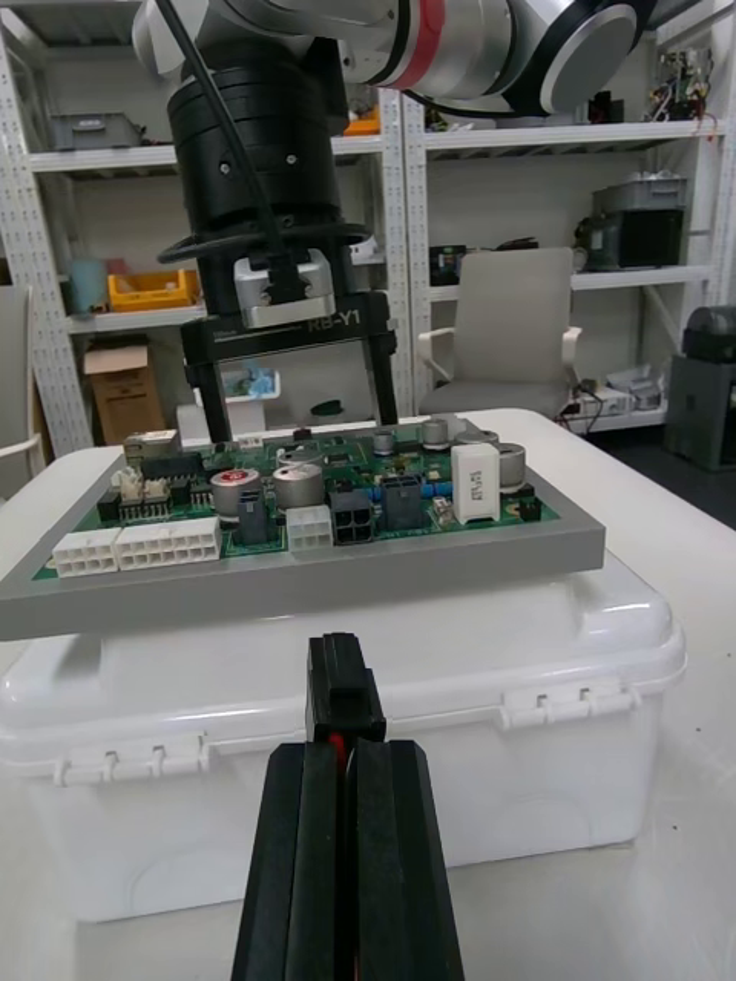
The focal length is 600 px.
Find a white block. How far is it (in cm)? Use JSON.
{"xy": [476, 475], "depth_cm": 19.3}
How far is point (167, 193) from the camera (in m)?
2.705
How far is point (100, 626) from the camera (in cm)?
18.4
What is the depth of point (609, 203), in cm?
289.4
